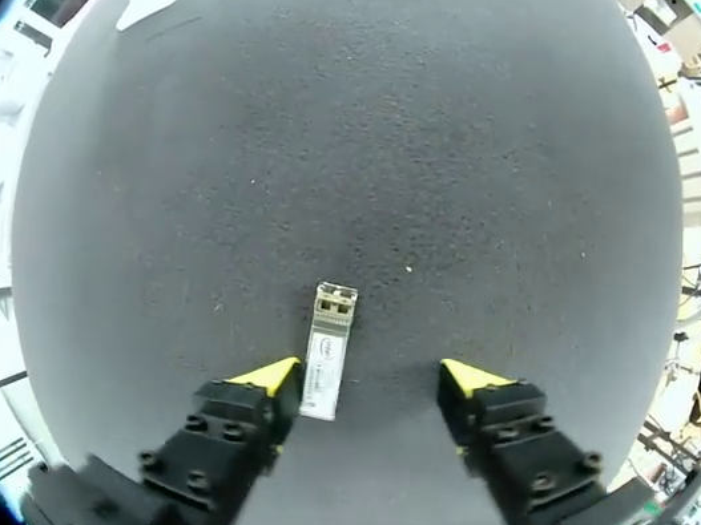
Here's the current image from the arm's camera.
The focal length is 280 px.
Measure pixel [456, 287] to pixel [418, 289], straight line. In cm, please.
About 1.6 centimetres.
Let me know the depth of pixel [456, 287]. In cm, please.
About 10.3 centimetres from the camera.
Camera-to-pixel [287, 477] range? In cm, please.
11.3 centimetres or so.
What's the camera depth reading for pixel [417, 73]? In cm, please.
Somewhere near 10.1 centimetres.
Range to pixel [413, 63]? In cm, please.
Roughly 10.1 centimetres from the viewpoint.
Tell me the distance from the camera to pixel [224, 101]. In cm, please.
Somewhere near 10.9 centimetres.
need distance pixel [287, 477] to pixel [413, 63]
In cm, please.
Looks like 21.4 centimetres.
Roughly how far is pixel [417, 73] from pixel [335, 488] in the actual scene? In cm, please.
Somewhere around 20.6 centimetres.
